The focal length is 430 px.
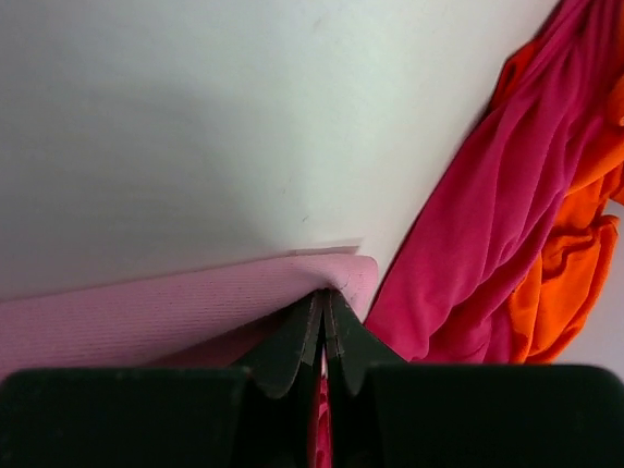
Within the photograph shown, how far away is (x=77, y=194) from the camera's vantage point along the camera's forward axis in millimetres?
63

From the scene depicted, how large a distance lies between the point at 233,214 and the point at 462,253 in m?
0.13

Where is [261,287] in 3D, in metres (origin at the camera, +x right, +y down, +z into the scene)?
(-0.013, 0.014, 0.111)

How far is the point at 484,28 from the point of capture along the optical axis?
0.489 feet

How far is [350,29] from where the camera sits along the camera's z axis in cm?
9.3

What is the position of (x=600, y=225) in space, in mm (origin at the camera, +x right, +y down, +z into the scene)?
(221, -6, 321)

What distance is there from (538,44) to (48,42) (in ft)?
0.68

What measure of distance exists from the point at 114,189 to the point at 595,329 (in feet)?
1.42

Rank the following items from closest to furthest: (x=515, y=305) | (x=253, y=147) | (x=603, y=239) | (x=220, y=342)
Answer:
(x=253, y=147) → (x=220, y=342) → (x=515, y=305) → (x=603, y=239)

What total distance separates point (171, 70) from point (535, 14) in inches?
7.25

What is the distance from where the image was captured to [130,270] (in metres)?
0.08

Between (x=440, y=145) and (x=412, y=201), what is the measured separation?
0.088ft

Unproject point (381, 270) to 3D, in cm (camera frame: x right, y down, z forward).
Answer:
(3.4, 1.8, 20.6)

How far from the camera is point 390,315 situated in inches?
8.66

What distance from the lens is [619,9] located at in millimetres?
186

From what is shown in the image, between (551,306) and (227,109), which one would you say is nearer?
(227,109)

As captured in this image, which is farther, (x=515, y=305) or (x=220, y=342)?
(x=515, y=305)

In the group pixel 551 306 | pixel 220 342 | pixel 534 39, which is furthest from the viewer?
pixel 551 306

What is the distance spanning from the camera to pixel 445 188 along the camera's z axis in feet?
0.66

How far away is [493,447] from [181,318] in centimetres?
7.6

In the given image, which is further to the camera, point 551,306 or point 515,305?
point 551,306

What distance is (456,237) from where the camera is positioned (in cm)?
19.5

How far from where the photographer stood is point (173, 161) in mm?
74
